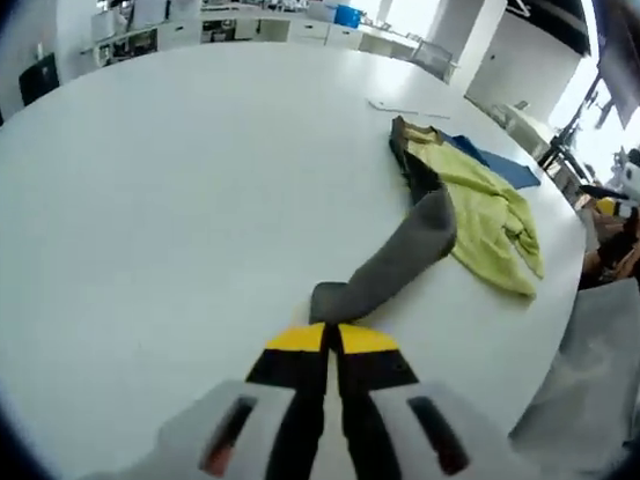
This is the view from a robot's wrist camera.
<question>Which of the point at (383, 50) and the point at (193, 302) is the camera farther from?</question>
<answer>point at (383, 50)</answer>
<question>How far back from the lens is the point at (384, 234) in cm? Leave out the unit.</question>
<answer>26.0</answer>
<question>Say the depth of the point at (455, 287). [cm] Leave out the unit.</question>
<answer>23.9</answer>
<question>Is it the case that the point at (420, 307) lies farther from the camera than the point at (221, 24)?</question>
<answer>Nope</answer>
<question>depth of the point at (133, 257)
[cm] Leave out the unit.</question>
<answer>18.1</answer>
